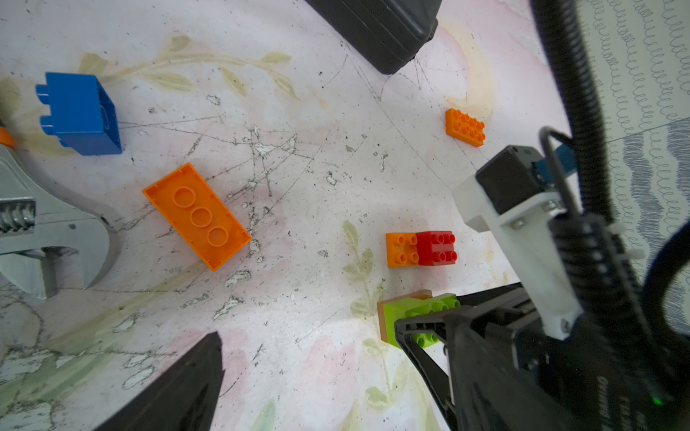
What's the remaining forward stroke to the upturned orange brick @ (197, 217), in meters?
0.079 m
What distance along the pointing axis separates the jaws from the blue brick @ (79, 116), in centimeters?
7.1 cm
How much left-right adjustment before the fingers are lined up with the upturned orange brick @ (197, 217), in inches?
left: 3.7 in
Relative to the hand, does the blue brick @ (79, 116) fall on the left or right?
left
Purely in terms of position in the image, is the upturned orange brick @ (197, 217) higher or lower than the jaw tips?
higher
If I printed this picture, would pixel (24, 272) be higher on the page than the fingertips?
yes
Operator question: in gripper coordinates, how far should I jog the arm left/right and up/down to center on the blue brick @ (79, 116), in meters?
left: 0.136 m / up: 0.072 m
